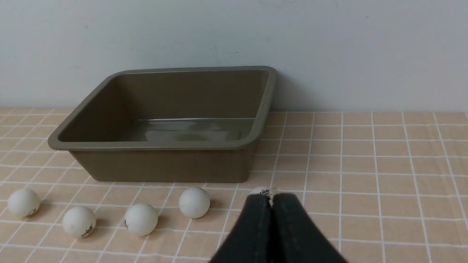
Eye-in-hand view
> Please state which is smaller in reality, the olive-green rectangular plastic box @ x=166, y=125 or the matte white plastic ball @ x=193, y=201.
the matte white plastic ball
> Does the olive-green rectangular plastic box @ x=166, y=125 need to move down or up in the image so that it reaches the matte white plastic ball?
down
